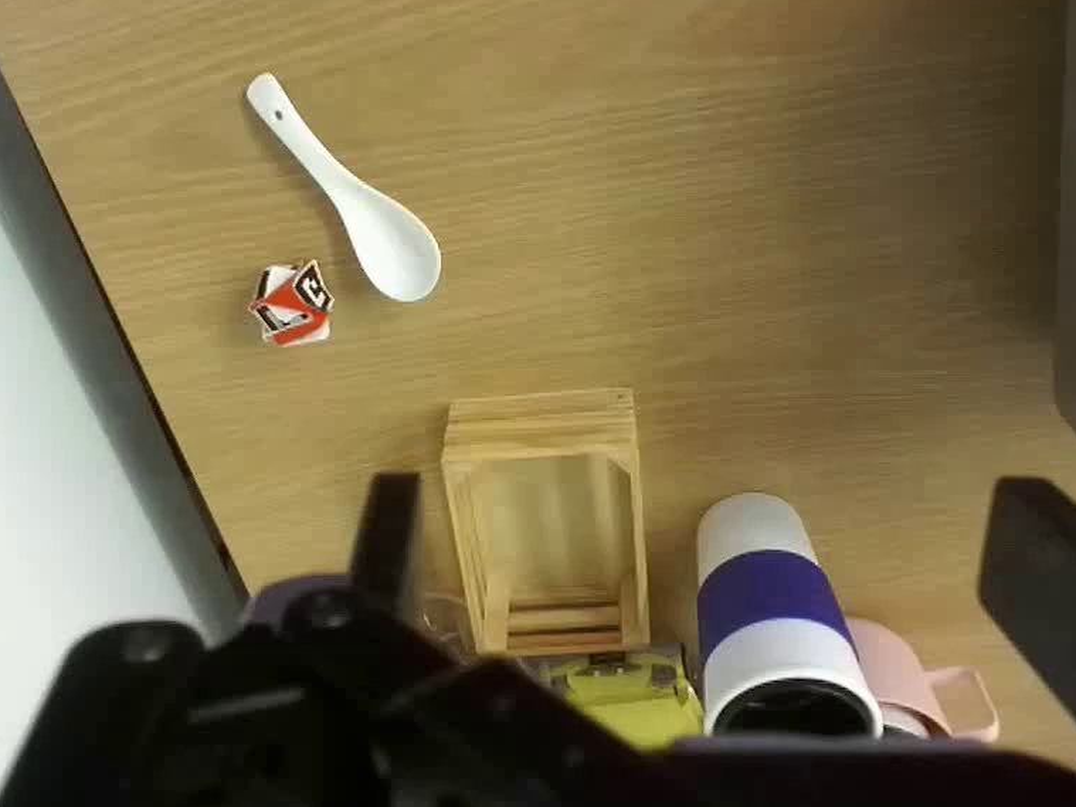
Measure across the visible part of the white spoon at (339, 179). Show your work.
Actual size ≈ 14.2 cm
Endpoints: (257, 77), (428, 291)
Apparent size = sqrt((428 - 257)^2 + (291 - 77)^2) = 274 px
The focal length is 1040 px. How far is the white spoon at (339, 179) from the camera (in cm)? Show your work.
Distance from the camera = focal length * actual size / apparent size = 1040 * 14.2 / 274 = 53.9 cm
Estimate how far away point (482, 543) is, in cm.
68.3
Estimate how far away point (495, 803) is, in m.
0.084
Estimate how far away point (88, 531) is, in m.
0.707
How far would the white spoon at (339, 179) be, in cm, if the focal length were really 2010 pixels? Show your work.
Distance from the camera = focal length * actual size / apparent size = 2010 * 14.2 / 274 = 104.2 cm
